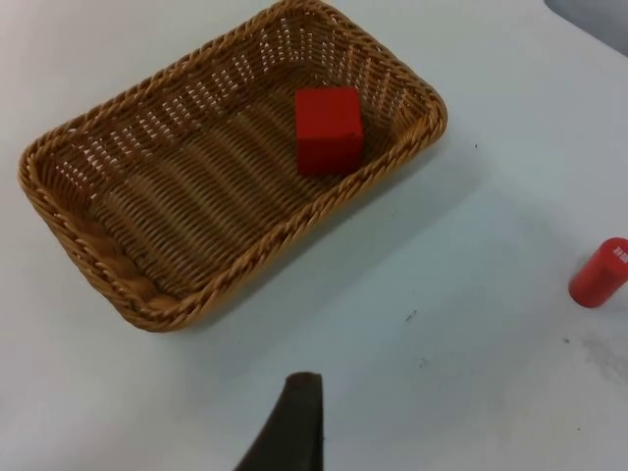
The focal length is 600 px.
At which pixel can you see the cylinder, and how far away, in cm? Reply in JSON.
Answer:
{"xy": [599, 274], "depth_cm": 41.7}

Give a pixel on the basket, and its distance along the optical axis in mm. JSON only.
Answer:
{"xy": [276, 240], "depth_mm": 417}

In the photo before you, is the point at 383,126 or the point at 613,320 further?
the point at 383,126

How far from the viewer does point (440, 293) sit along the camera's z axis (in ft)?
1.504

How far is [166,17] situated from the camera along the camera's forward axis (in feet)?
1.995

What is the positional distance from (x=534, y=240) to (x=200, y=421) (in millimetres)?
291

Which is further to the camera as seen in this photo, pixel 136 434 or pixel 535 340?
pixel 535 340

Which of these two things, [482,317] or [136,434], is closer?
[136,434]

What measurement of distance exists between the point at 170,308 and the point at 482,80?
36.5cm

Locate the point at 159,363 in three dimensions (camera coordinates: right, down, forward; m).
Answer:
(-0.110, 0.080, 0.432)

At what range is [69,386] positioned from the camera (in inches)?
16.72

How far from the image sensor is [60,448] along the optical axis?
0.404 m

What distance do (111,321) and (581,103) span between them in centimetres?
44.9

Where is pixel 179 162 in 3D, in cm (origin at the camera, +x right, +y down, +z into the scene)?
(-11.2, -7.6, 50.3)

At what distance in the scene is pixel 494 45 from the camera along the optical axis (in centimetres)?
58.8

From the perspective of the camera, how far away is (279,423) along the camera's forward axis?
92 mm

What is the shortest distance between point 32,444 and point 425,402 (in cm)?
26.8

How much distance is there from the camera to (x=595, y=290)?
0.432 metres

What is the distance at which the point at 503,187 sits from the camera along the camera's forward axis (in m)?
0.506
